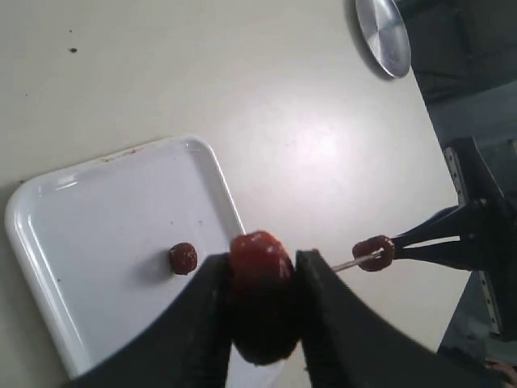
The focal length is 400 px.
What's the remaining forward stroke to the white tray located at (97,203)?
0.192 m
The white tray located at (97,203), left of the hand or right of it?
left
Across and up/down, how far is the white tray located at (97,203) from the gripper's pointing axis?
left by 0.130 m / down by 0.062 m
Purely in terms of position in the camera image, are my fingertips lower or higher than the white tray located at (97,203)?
lower
